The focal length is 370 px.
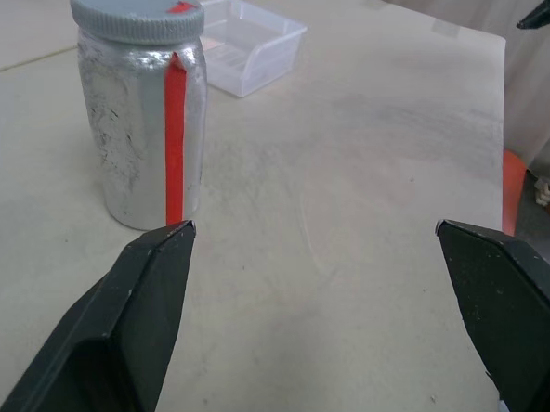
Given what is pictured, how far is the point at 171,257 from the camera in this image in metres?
0.082

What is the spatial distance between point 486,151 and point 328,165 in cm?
16.5

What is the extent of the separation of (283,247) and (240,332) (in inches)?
2.27

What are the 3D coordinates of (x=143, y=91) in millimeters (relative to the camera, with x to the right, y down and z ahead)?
(-53, -47, 150)

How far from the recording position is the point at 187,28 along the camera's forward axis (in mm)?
148

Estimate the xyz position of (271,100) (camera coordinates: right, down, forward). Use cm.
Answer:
(-0.3, -9.3, 32.7)

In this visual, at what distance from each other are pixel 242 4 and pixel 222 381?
35.7 centimetres

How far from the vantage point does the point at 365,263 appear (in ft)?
0.670

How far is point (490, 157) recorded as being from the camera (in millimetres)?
320

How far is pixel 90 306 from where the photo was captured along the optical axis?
0.062 meters

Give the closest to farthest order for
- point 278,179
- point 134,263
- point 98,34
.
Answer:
point 134,263, point 98,34, point 278,179

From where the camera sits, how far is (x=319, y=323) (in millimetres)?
170

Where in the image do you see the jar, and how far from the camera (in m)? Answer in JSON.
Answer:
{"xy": [143, 129], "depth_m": 0.160}

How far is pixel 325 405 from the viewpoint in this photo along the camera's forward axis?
0.469 ft

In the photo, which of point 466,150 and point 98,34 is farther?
point 466,150

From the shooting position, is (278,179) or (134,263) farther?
(278,179)

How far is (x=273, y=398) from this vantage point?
0.464ft

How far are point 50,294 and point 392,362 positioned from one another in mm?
154
